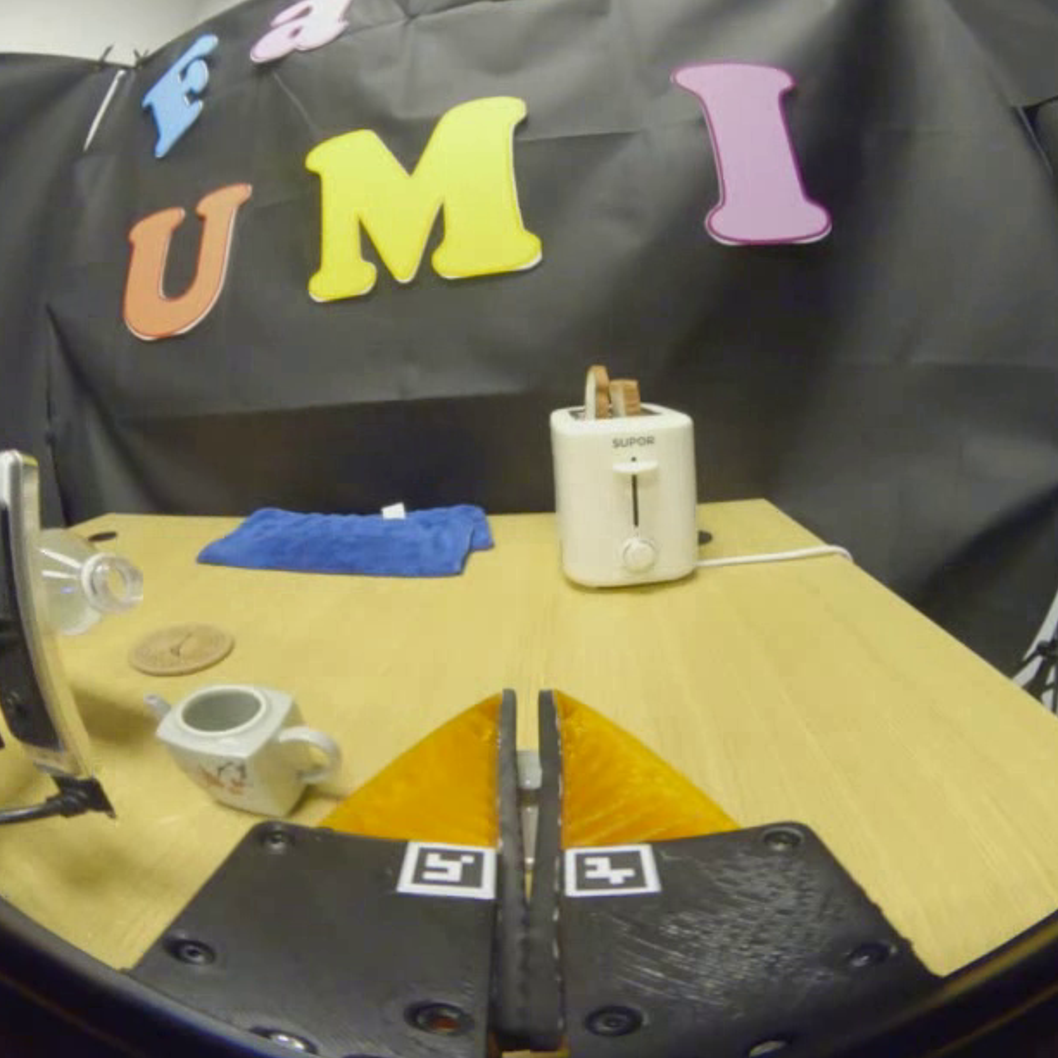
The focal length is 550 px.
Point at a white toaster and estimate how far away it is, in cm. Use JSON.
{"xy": [625, 461], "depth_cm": 45.4}
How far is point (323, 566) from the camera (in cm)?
56.2
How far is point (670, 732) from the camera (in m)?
0.26
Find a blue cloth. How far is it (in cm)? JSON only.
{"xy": [427, 542], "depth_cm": 61.8}
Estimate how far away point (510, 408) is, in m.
0.71
